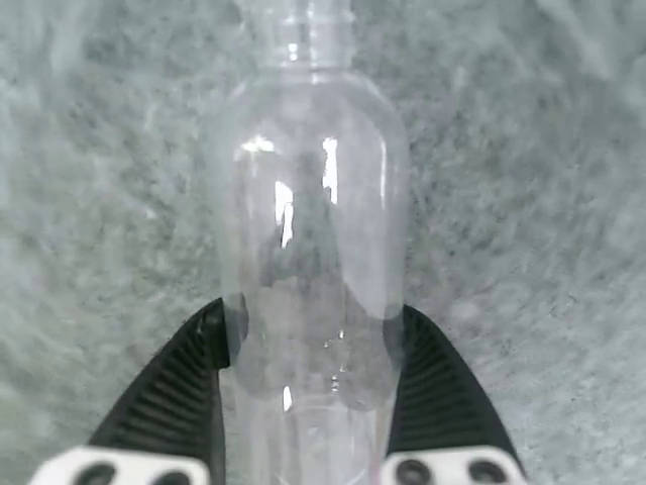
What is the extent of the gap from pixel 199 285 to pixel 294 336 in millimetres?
30

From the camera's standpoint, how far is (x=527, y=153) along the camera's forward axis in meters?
0.119

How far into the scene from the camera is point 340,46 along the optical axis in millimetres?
103

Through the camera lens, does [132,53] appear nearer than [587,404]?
Yes

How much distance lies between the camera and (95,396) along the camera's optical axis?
13.9cm

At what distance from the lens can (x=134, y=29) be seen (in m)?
0.104

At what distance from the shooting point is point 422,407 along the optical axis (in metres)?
0.092

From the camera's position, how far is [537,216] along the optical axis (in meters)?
0.125

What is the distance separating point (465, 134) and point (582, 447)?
0.118 metres

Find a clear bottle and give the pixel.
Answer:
(312, 181)

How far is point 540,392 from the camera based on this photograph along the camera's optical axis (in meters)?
0.147

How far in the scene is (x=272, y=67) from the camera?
102mm

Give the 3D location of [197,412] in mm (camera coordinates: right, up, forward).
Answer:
(-27, -34, 91)

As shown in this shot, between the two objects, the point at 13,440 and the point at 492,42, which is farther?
the point at 13,440

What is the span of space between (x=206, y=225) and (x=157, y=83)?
36mm

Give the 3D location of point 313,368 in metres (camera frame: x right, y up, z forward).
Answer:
(-0.005, -0.034, 0.125)

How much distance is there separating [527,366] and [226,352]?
0.304ft
